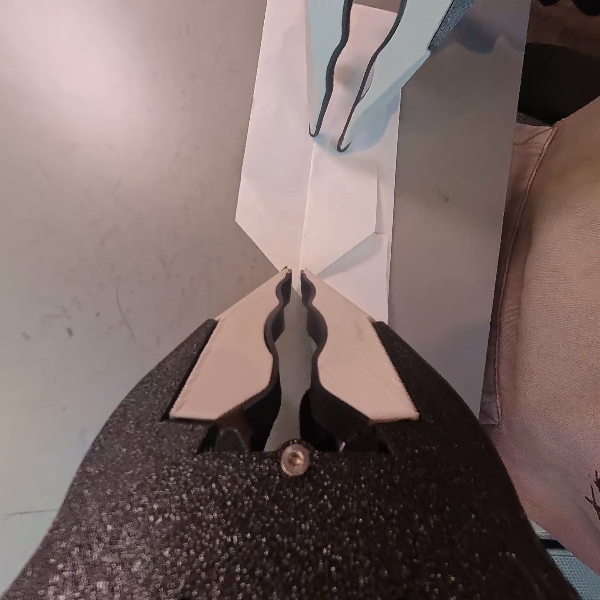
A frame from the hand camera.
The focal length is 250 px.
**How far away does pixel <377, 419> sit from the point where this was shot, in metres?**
0.064 m.

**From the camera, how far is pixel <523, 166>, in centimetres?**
21.2 cm.

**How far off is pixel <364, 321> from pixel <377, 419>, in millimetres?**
41 mm.

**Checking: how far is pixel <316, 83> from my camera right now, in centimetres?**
14.9 cm.

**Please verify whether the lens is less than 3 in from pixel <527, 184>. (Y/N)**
N.

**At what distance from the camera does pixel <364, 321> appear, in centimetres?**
9.7 cm.

